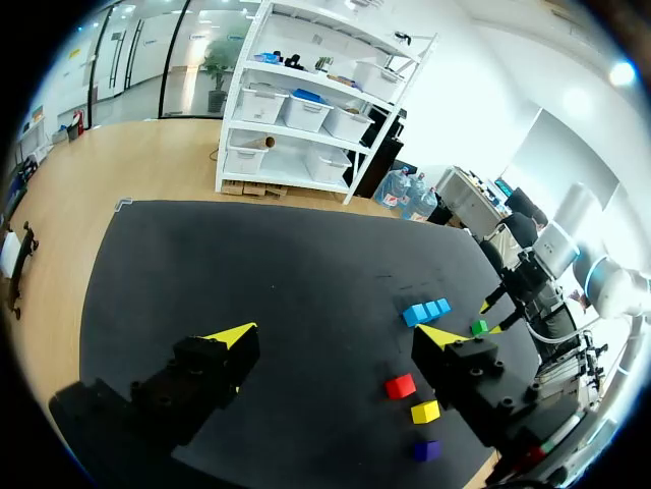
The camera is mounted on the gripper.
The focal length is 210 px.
- distance from camera to the spot at (x=292, y=421): 7.5 inches.
- the spot at (x=174, y=127) distance from viewpoint: 70.0 inches.
- the spot at (x=364, y=321) depth from viewpoint: 13.1 inches.
- the spot at (x=388, y=305) distance from lens: 14.7 inches.
- greater camera distance (the spot at (x=164, y=300), the spot at (x=354, y=99)): The spot at (x=354, y=99).
